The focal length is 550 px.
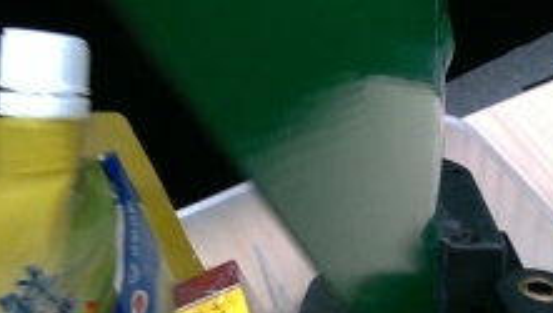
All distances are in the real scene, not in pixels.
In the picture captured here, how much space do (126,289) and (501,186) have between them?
16.6 centimetres

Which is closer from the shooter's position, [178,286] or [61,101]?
[61,101]

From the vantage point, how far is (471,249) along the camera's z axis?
0.231ft

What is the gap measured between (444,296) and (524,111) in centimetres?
35.1

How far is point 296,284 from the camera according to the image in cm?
30.5

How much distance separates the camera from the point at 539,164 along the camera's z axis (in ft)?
1.122

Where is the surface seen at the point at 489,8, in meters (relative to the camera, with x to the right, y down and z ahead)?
(0.411, -0.287, 1.005)

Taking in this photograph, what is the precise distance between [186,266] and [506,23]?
0.991 meters

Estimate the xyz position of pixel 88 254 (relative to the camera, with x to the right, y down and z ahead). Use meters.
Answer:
(-0.053, 0.028, 0.166)

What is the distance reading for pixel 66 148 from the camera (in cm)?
15.0

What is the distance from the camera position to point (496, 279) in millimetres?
71

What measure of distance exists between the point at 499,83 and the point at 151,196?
46.48 inches

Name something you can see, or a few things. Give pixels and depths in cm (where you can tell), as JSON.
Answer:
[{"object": "green packet", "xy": [331, 71]}, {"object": "clear bin", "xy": [511, 189]}, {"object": "white cap", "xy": [38, 73], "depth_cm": 14.4}]

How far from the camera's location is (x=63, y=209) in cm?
15.3

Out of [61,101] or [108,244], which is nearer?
[61,101]

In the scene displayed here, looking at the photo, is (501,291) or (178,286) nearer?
(501,291)

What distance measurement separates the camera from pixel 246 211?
0.893 feet

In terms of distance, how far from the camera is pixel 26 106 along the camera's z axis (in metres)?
0.143
